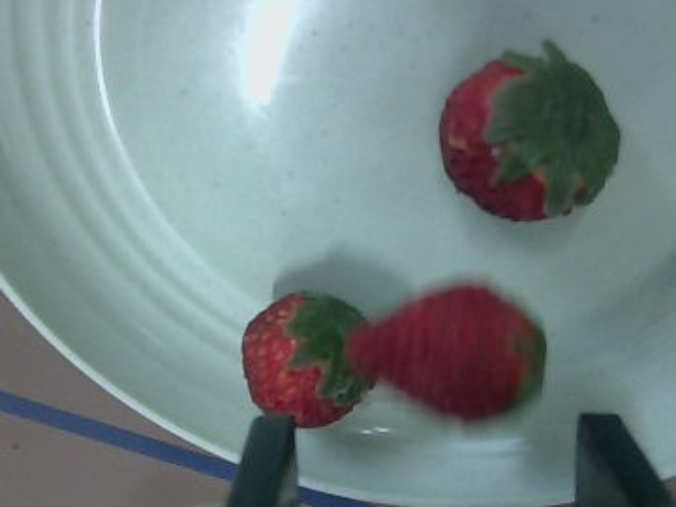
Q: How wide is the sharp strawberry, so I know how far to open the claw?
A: 0.024 metres
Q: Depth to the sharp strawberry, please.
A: 0.196 metres
